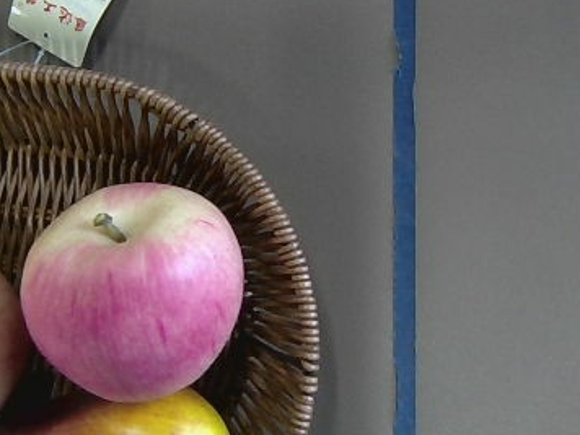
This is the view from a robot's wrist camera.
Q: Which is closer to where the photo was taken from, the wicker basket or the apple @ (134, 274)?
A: apple
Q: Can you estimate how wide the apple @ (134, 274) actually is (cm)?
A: 8.1
